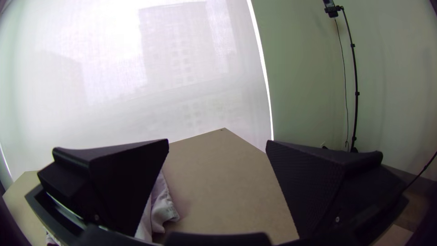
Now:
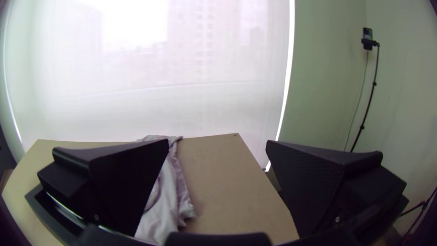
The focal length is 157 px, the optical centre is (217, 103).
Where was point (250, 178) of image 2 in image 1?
[247, 162]
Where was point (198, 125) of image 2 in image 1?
[180, 128]
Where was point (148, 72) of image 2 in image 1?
[120, 78]
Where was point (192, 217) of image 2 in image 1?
[173, 219]
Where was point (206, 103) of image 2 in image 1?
[184, 102]
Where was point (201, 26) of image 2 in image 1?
[165, 26]
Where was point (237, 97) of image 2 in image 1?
[216, 91]
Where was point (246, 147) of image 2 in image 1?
[236, 137]
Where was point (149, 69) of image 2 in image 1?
[121, 76]
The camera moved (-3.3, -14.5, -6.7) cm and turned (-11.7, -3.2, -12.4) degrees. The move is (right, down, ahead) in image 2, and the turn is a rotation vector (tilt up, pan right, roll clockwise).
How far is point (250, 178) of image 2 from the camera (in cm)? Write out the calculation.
In image 1: (247, 162)
Lens distortion: too large to triangulate
Depth: about 42.8 cm
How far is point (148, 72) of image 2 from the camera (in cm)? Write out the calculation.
In image 1: (120, 78)
Lens distortion: too large to triangulate
Depth: about 54.6 cm
